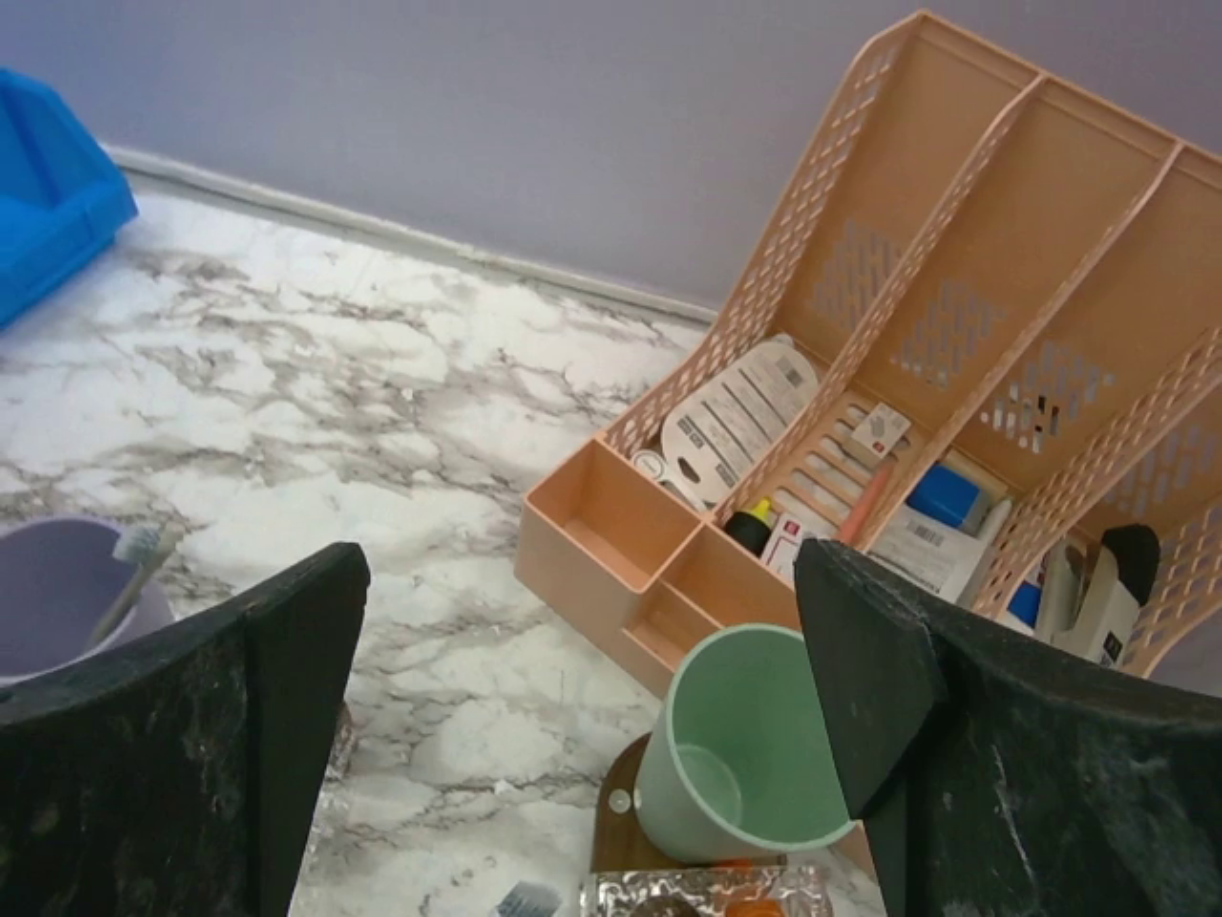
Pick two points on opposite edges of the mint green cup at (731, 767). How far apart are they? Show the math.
Physical size ≈ 7.9 cm
Endpoints: (698, 644), (755, 856)
Size in the image = √((755 − 698)² + (856 − 644)²) = 220 px
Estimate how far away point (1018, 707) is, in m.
0.071
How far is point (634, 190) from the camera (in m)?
0.597
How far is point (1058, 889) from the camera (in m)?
0.069
